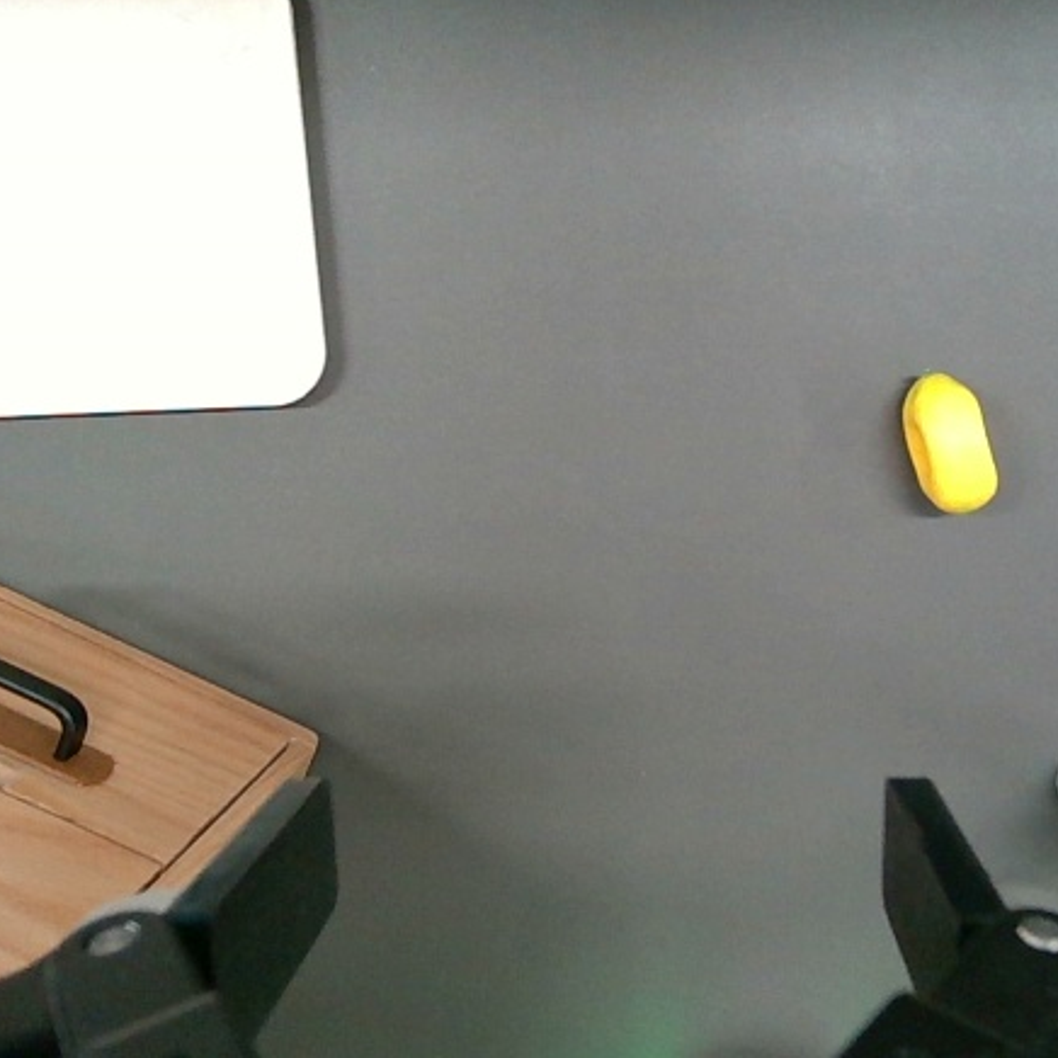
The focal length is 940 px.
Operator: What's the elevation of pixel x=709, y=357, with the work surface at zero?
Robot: 0.0 centimeters
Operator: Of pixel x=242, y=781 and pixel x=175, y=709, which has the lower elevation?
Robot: pixel x=175, y=709
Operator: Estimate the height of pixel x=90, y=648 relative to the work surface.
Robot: 2.7 centimeters
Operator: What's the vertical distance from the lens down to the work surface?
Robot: 58.4 centimeters
